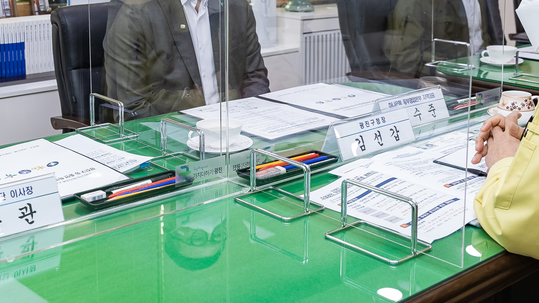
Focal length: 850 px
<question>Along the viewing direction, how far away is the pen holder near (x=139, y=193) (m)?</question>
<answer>1.188</answer>
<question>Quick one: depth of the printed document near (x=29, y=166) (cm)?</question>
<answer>129.2</answer>
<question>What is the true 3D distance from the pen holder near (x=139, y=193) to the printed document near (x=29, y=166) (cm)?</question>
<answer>20.8</answer>
